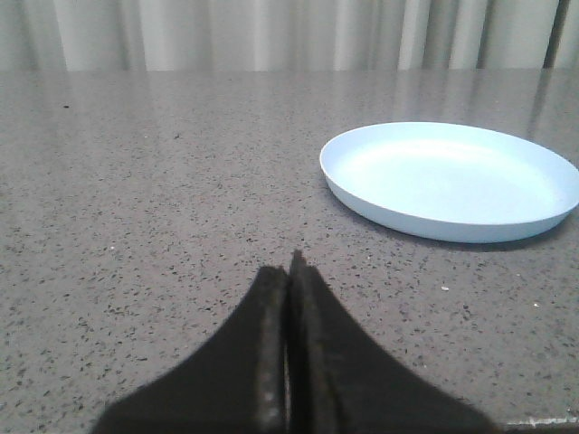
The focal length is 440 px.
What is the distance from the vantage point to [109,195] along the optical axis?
1.070 feet

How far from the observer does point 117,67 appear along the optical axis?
2.384 feet

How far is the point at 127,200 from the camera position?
0.319 m

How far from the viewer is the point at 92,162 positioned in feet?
1.252

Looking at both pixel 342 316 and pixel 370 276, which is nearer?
pixel 342 316

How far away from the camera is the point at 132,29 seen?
705 mm

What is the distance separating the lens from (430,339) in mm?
201

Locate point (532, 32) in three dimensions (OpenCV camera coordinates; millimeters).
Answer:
(391, -266, 723)

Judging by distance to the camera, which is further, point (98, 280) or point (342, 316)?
point (98, 280)

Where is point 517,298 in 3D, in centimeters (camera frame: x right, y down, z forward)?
(11.5, 5.2, 22.6)

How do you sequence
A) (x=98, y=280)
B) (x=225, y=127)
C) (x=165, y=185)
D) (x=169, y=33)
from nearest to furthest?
(x=98, y=280)
(x=165, y=185)
(x=225, y=127)
(x=169, y=33)

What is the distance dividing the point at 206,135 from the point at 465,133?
24.5 centimetres

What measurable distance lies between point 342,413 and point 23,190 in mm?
345

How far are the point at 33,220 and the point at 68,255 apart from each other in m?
0.057

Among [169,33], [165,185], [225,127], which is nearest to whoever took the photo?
[165,185]

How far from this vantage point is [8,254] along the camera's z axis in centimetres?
26.0

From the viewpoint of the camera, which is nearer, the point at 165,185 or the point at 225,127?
the point at 165,185

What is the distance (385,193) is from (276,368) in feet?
0.885

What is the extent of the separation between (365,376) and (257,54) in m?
0.699

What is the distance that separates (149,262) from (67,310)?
49 millimetres

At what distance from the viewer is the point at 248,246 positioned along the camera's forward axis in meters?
0.267

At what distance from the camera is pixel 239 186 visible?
34.1cm

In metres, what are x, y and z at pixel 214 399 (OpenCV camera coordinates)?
(-0.010, 0.028, 0.061)
